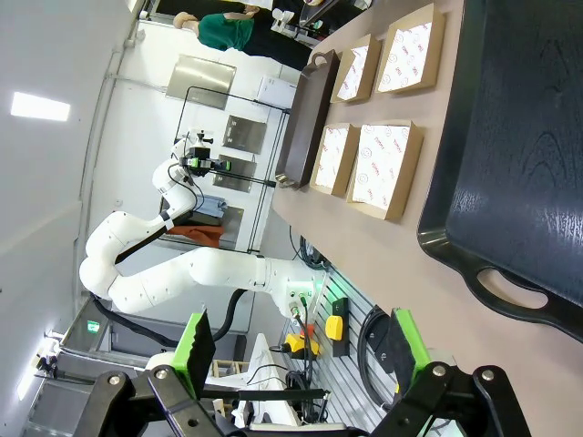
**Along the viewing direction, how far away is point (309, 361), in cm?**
approximately 90.9 cm

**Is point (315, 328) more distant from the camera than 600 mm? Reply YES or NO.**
YES

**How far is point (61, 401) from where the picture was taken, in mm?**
approximately 2315 mm

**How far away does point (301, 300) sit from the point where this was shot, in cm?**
approximately 99.2 cm

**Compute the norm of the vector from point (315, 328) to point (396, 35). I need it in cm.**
approximately 78.9 cm

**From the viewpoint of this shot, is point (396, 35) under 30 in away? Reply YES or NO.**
YES

